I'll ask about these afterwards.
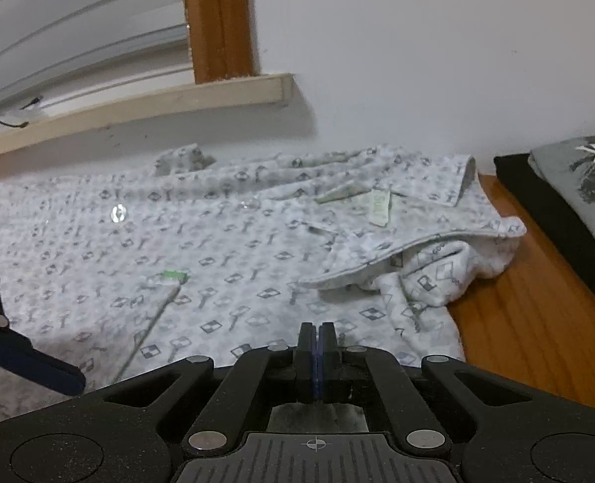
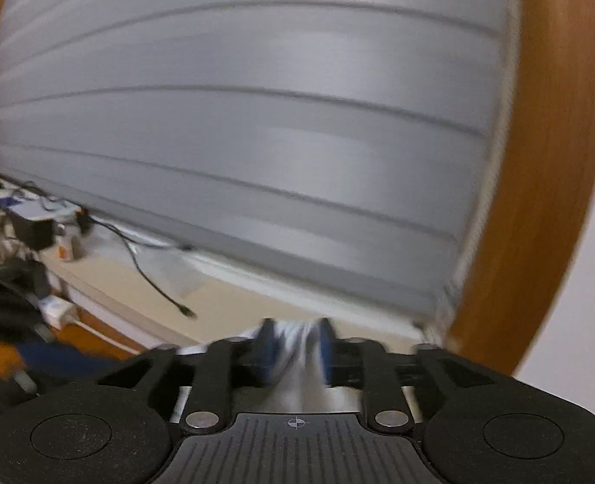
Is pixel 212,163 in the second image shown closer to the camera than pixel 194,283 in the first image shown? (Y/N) N
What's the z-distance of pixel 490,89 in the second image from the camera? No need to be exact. 24 cm
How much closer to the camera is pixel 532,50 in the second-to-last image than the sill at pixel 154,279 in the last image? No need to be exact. 13 cm
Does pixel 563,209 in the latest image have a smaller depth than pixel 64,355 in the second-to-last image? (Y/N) N
